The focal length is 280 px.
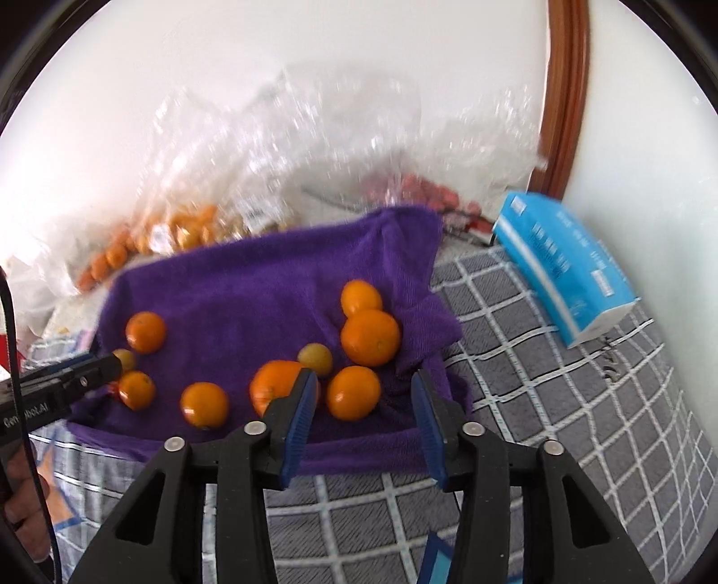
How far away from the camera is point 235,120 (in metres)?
0.262

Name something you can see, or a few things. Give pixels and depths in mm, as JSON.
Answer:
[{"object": "grey checked cloth", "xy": [560, 404], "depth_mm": 156}, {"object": "blue tissue pack", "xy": [565, 274], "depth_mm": 182}]

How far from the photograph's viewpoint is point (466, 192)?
0.320 meters

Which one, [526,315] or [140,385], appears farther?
[526,315]

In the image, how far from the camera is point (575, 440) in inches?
5.42

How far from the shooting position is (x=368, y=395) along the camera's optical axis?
0.522 ft

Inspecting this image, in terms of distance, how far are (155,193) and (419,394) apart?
0.404 meters

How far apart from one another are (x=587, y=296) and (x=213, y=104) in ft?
1.353

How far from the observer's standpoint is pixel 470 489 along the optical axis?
1.93 inches

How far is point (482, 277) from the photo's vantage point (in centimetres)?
24.1

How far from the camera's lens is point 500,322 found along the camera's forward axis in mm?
212

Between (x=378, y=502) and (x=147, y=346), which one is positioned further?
(x=147, y=346)

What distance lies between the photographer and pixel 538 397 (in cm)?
16.3

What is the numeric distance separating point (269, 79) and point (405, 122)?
22.7cm

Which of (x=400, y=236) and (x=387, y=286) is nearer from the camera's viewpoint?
(x=387, y=286)

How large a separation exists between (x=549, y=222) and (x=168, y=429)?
0.369 m

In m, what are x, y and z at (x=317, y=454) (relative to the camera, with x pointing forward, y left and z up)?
(0.130, 0.025, -0.079)

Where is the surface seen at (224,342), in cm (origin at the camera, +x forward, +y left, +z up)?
(21.4, 11.9, -3.1)
